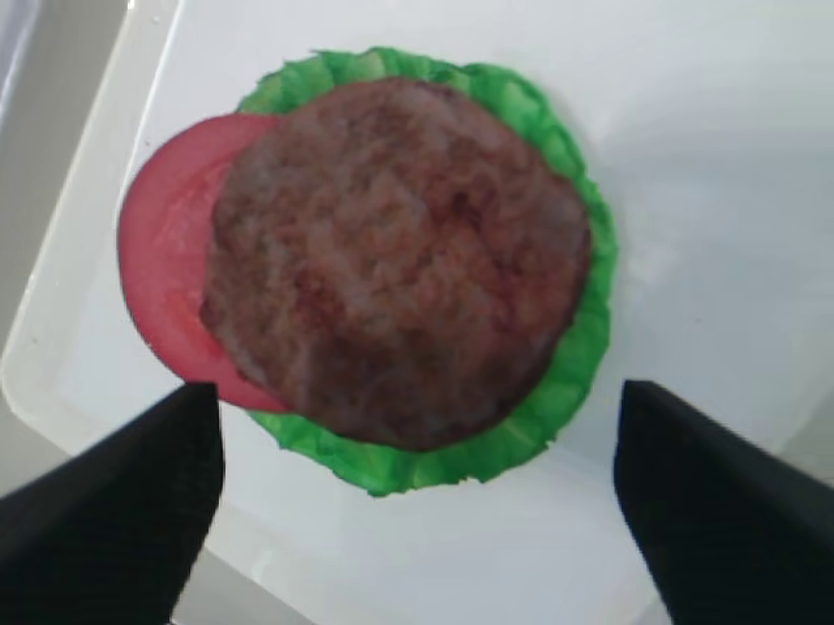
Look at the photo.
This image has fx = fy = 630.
fingertip approach offset of the patty: 3 centimetres
